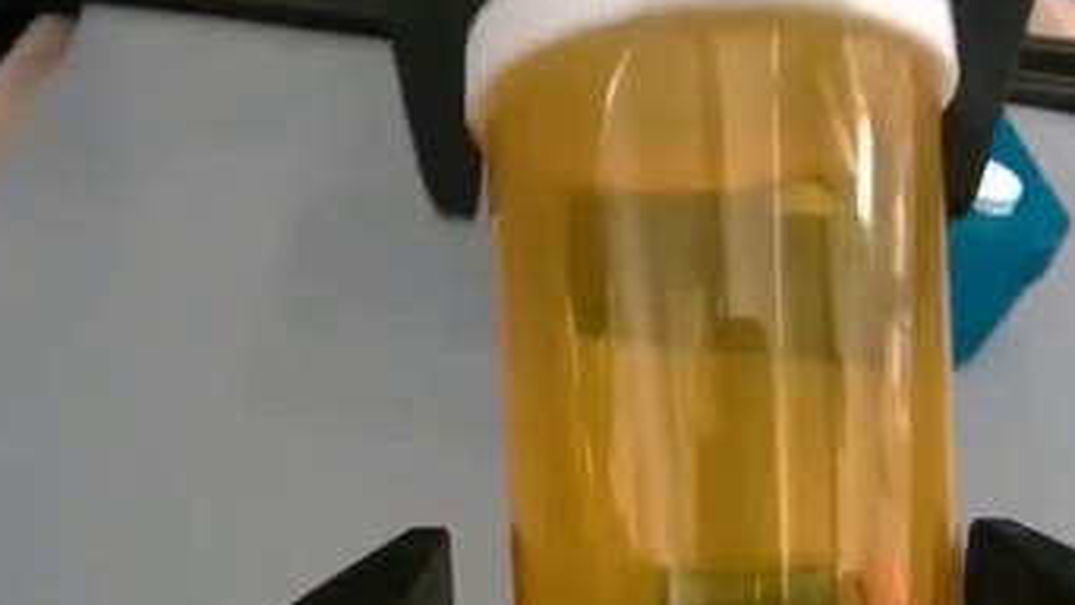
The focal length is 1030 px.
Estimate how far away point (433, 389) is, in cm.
34.2
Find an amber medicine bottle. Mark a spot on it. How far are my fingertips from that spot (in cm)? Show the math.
Where the fingertips would meet: pixel (733, 578), depth ≈ 10.9 cm
Amber medicine bottle: pixel (720, 382), depth ≈ 8.2 cm
Forward = object depth − fingertip depth = 8.2 − 10.9 = -2.7 cm
Right of the fingertips ≈ -0.4 cm
Down from the fingertips ≈ -2.0 cm
Total distance = √(forward² + right² + down²) = √((-2.7)² + (-0.4)² + (-2.0)²) = 3.4 cm
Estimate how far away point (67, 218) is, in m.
0.378
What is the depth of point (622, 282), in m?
0.082
